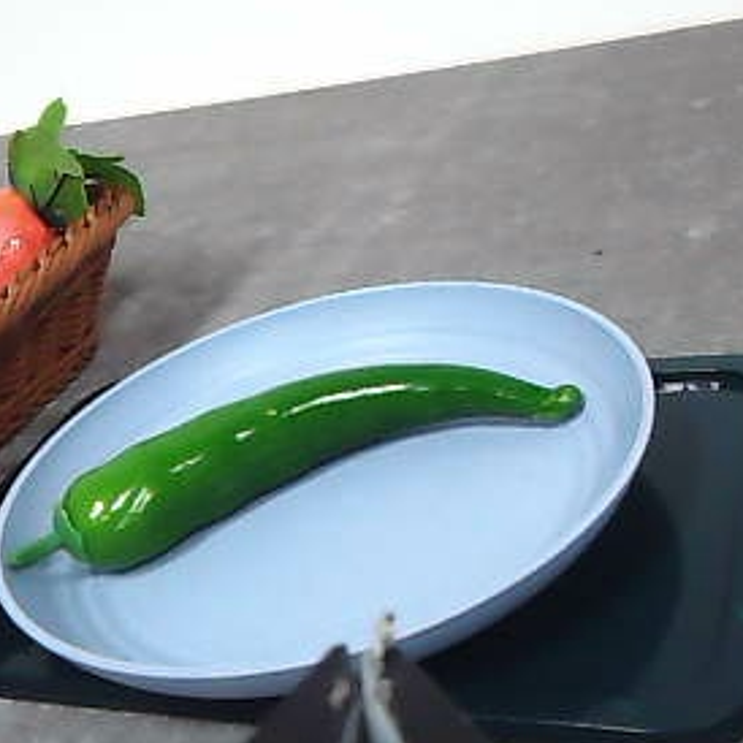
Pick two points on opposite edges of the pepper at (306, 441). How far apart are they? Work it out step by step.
Real span ≈ 14.5 cm
Endpoints: (53, 528), (505, 374)
Apparent span = √((505 − 53)² + (528 − 374)²) = 478 px
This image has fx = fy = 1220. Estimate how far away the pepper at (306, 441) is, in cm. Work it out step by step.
Depth = focal length × real span / apparent span = 1220 × 14.5 / 478 = 37.0 cm
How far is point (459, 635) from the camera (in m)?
0.289
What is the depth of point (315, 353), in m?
0.433
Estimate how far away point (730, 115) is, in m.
0.578
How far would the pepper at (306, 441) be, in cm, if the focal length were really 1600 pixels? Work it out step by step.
Depth = focal length × real span / apparent span = 1600 × 14.5 / 478 = 48.5 cm
